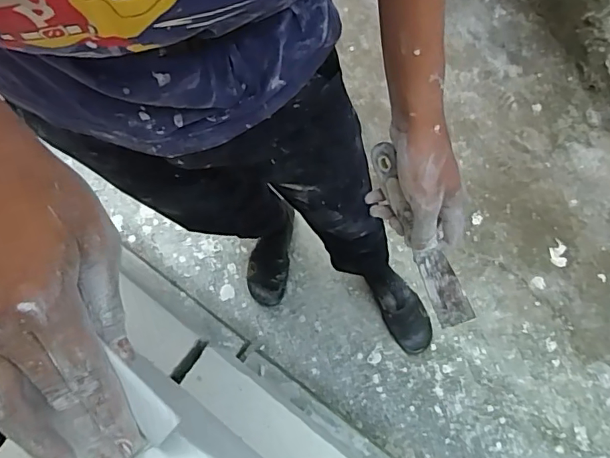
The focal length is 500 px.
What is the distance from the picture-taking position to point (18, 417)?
0.23 metres

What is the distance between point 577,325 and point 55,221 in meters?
1.41

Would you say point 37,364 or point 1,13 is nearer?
point 37,364

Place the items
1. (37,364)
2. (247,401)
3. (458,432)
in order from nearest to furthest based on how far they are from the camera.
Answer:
(37,364), (247,401), (458,432)

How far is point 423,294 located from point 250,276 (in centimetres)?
46.8

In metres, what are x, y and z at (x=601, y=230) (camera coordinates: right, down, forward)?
(0.831, 0.005, 1.390)

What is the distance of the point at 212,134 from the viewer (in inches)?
19.36

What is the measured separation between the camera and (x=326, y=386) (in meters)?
1.28

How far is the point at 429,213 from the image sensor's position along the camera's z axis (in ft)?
1.45

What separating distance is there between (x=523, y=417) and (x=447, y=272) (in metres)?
0.98

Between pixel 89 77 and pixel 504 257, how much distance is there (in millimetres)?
1239

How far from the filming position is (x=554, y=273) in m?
1.35

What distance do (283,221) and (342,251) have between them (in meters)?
0.21

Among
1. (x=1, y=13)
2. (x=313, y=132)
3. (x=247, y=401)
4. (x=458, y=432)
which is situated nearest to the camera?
(x=1, y=13)

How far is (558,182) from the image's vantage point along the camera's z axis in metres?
1.42

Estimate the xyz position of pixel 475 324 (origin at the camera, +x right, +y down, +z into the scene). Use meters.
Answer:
(0.455, 0.255, 1.326)

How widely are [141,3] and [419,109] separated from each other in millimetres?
226

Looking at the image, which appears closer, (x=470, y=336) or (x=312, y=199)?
(x=312, y=199)

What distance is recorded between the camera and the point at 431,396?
127.4cm

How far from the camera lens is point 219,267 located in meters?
1.38

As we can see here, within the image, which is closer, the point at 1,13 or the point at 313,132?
the point at 1,13

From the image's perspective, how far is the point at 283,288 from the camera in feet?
4.43

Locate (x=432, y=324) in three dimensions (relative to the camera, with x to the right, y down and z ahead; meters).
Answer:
(0.343, 0.257, 1.336)
